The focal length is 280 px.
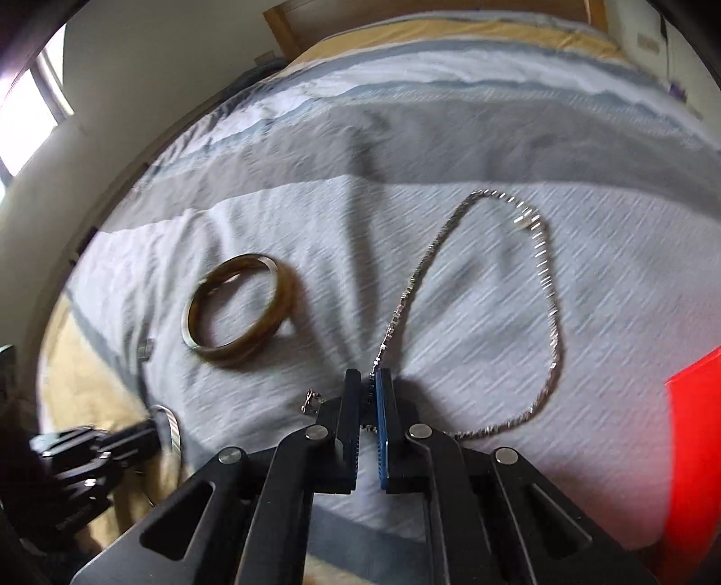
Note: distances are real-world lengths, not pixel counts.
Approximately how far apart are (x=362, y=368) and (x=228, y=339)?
0.078 m

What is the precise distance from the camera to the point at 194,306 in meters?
0.153

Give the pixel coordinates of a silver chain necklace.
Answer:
(547,288)

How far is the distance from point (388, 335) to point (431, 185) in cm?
9.6

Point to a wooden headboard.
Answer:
(405, 9)

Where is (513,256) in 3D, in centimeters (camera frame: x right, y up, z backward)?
(6.6, 2.3, -11.2)

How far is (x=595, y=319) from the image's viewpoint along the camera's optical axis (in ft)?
0.276

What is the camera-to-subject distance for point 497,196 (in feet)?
0.431

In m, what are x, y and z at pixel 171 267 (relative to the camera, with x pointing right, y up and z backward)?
(-0.171, 0.034, -0.197)

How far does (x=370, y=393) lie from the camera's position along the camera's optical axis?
103 mm

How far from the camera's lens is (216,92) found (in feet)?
3.922

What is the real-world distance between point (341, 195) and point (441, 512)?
0.168 meters

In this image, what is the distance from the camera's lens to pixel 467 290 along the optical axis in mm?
112

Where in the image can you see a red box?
[694, 432]

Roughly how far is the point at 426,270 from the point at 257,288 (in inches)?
3.69

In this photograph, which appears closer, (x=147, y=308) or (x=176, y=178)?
(x=147, y=308)

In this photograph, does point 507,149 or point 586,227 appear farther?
point 507,149

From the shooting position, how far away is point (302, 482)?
0.057 m

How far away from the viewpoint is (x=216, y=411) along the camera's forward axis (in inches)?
4.55
